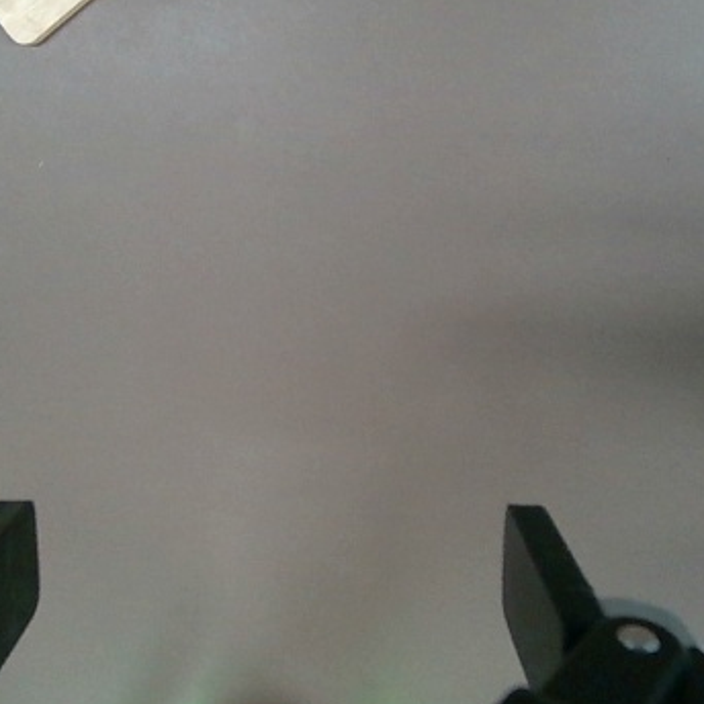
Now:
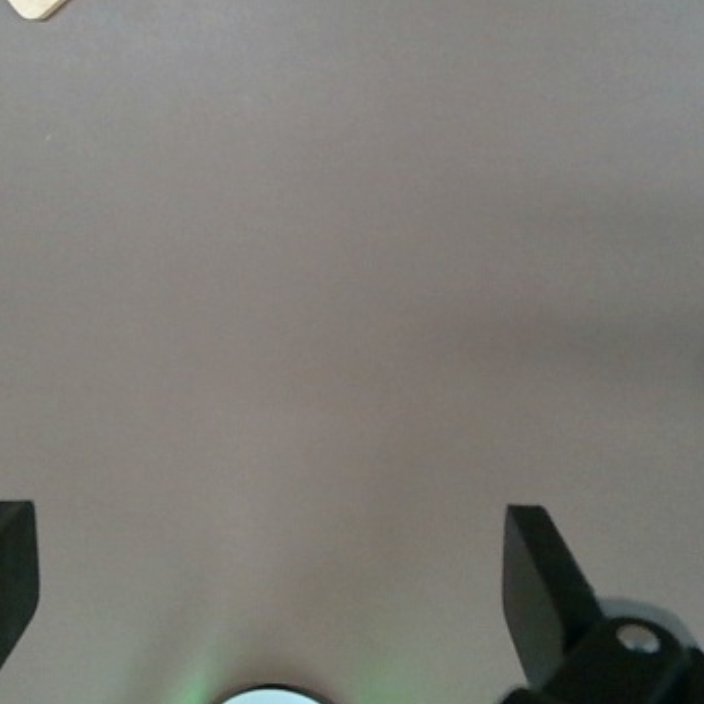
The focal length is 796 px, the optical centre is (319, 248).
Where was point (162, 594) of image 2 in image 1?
[155, 625]
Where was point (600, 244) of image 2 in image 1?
[599, 273]
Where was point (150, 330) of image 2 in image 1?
[144, 358]
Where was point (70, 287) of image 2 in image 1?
[63, 314]
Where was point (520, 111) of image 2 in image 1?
[519, 139]
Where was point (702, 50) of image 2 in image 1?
[703, 78]
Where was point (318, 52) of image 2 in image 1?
[315, 78]
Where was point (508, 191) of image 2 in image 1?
[507, 219]
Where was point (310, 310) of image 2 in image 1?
[306, 338]
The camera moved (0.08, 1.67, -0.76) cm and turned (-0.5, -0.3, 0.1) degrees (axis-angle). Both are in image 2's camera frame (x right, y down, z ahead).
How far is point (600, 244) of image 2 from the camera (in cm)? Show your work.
In image 1: (599, 273)
Lens distortion: small
Without the rotation = (599, 273) rotated by (0.5, 0.3, -0.1) degrees = (604, 266)
Disparity in y = 266 - 244 = 22 px
Pixels from centre = 266 - 248 = 18 px
Depth = (focal length * move down - pixels from centre * move ahead) / disparity = (796 * 1.67 - 18 * (-0.76)) / 22 = (1329.32 - (-13.68)) / 22 = 1343 / 22 = 61.0 cm
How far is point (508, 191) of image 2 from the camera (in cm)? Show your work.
In image 1: (507, 219)
Lens distortion: small
Without the rotation = (507, 219) rotated by (0.5, 0.3, -0.1) degrees = (511, 212)
Disparity in y = 212 - 191 = 21 px
Pixels from centre = 212 - 248 = -36 px
Depth = (focal length * move down - pixels from centre * move ahead) / disparity = (796 * 1.67 - (-36) * (-0.76)) / 21 = (1329.32 - 27.36) / 21 = 1301.96 / 21 = 62.0 cm
